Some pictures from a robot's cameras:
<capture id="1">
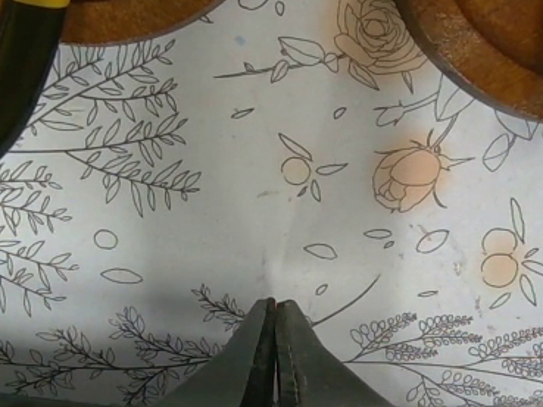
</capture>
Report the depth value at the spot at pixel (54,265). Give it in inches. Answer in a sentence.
It's about 6.3 in away.
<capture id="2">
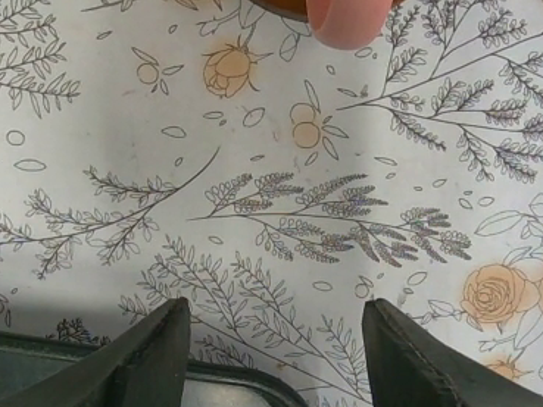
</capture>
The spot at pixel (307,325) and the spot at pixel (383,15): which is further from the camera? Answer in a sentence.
I'd go with the spot at pixel (307,325).
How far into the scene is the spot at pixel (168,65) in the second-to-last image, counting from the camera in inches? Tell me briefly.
Depth: 5.9 in.
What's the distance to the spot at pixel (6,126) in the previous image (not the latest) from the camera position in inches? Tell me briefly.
3.8 in or so.
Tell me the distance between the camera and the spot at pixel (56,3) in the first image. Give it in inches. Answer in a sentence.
The depth is 4.6 in.
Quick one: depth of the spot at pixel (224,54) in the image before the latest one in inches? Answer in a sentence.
It's about 5.8 in away.
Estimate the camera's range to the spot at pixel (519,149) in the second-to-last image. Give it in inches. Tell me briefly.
Close to 6.0 in.
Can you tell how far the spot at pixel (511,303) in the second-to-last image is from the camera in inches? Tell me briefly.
Depth: 6.4 in.
